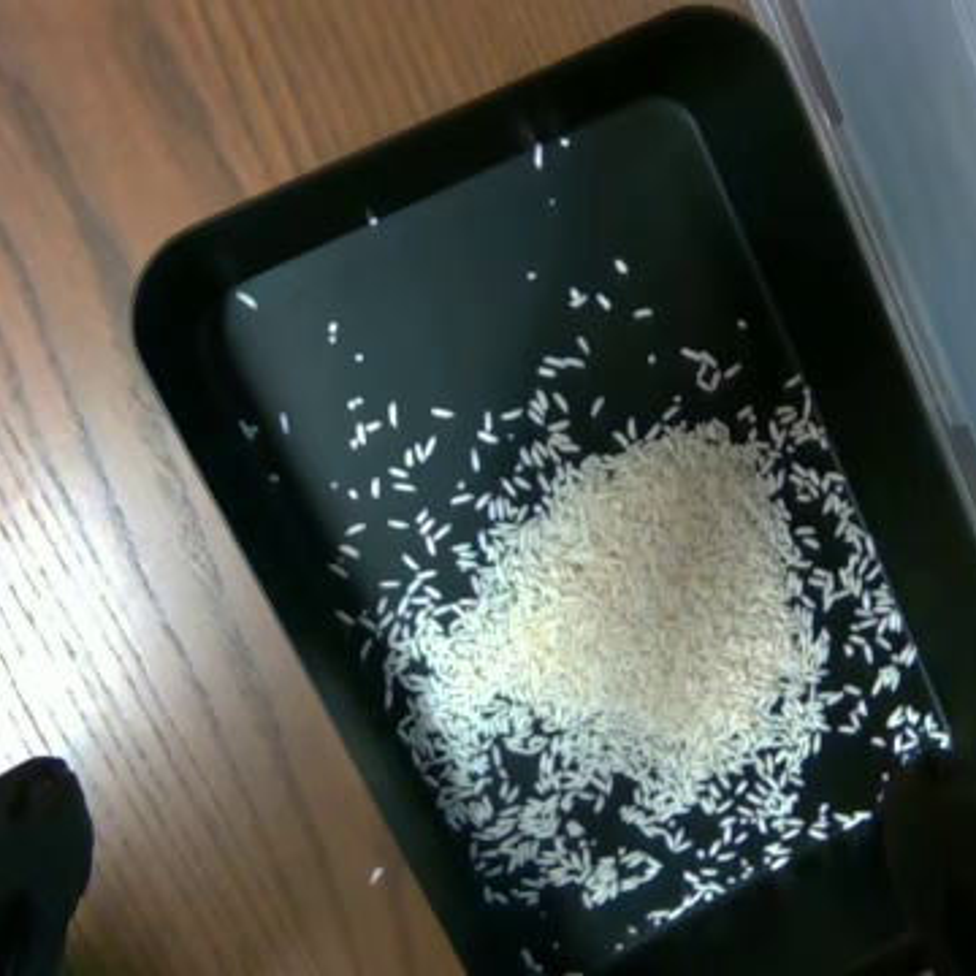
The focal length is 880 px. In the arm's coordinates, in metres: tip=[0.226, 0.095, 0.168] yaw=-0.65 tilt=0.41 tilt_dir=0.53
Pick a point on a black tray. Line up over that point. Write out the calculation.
Black tray: at (671, 104)
Spot straight below the gripper: (384, 559)
Gap right in the picture ≈ 0.086 m
Gap up in the picture ≈ 0.137 m
Picture right, in the arm's axes = (cos(yaw), sin(yaw)) = (cos(-0.65), sin(-0.65)) = (0.796, -0.605)
Picture up, in the arm's axes = (-sin(yaw), cos(yaw)) = (0.605, 0.796)
Move = gap right * picture right + gap up * picture up = 0.086 * (0.796, -0.605) + 0.137 * (0.605, 0.796) = (0.151, 0.057) m
Goal = tip + move = (0.226, 0.095) + (0.151, 0.057) = (0.377, 0.152) m
Distance to move = sqrt(0.151^2 + 0.057^2) = 0.161 m
Lined up before moving (within 0.02 m)? 0.161 >= 0.02, so no
